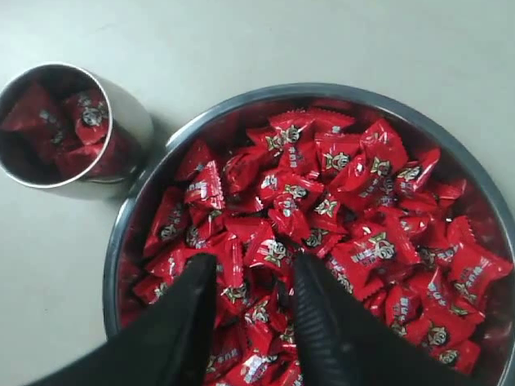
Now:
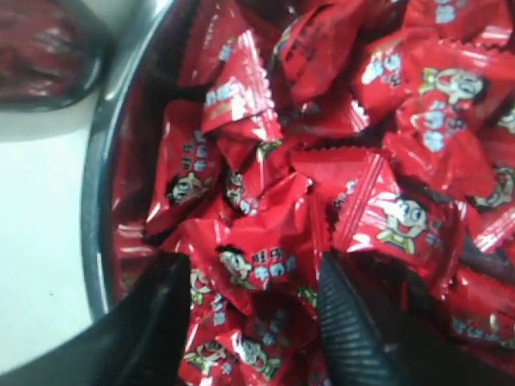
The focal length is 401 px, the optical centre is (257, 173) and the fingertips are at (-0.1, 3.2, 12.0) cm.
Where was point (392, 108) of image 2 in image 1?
[272, 199]
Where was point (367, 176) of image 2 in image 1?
[261, 231]
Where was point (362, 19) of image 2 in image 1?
[262, 161]
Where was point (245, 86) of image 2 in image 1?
[209, 183]
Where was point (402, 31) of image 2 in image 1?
[278, 168]
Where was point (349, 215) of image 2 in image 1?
[252, 249]
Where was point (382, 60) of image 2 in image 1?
[269, 179]
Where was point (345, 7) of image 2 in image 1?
[255, 155]
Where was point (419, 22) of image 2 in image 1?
[284, 165]
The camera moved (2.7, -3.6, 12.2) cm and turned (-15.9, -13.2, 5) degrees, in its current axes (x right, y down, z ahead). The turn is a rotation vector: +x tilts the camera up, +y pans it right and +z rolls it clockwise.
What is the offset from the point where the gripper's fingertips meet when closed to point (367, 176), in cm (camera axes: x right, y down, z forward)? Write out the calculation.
Match in image 1: (261, 231)
Lens distortion: small
With the camera's turn undone = (261, 231) rotated by (15.9, 13.2, -5) degrees = (356, 114)
Shift in y = 114 - 176 = -62 px
Pixels from centre = 114 - 173 = -59 px
Depth = (focal length * move down - pixels from centre * move ahead) / shift = (401 * (-3.6) - (-59) * 12.2) / (-62) = (-1443.6 - (-719.8)) / (-62) = -723.8 / (-62) = 11.7 cm
Right of the camera = (x - centre x) * depth / focal length = (367 - 257) * 11.7 / 401 = 3.2 cm
Down from the camera = (y - centre y) * depth / focal length = (176 - 173) * 11.7 / 401 = 0.1 cm
From the fingertips = (right, down, depth) - fingertips = (3.2, 0.1, 11.7) - (-0.1, 3.2, 12.0) = (3.3, -3.1, -0.3) cm
Is that point where the fingertips would close? no
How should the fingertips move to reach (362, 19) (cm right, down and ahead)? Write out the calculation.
Match in image 1: (262, 161)
Lens distortion: small
With the camera's turn undone = (262, 161) rotated by (15.9, 13.2, -5) degrees = (353, 38)
Shift in y = 38 - 19 = 19 px
Pixels from centre = 38 - 173 = -135 px
Depth = (focal length * move down - pixels from centre * move ahead) / shift = (401 * (-3.6) - (-135) * 12.2) / 19 = (-1443.6 - (-1647)) / 19 = 203.4 / 19 = 10.7 cm
Right of the camera = (x - centre x) * depth / focal length = (362 - 257) * 10.7 / 401 = 2.8 cm
Down from the camera = (y - centre y) * depth / focal length = (19 - 173) * 10.7 / 401 = -4.1 cm
From the fingertips = (right, down, depth) - fingertips = (2.8, -4.1, 10.7) - (-0.1, 3.2, 12.0) = (2.9, -7.3, -1.3) cm
Is that point where the fingertips would close? no
